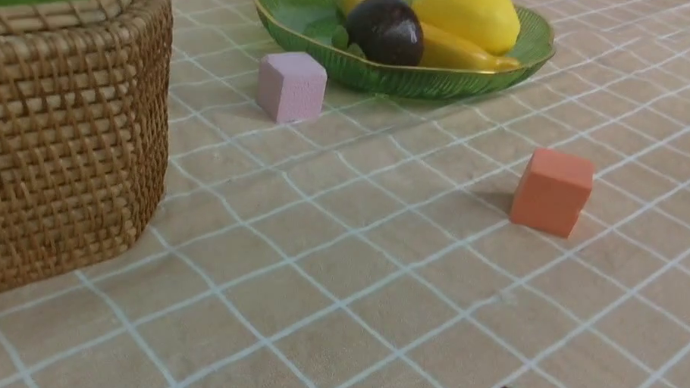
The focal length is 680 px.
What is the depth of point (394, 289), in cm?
35.9
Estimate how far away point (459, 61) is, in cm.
52.5
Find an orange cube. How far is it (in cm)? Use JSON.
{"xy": [555, 186], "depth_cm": 40.0}
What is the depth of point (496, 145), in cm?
50.3
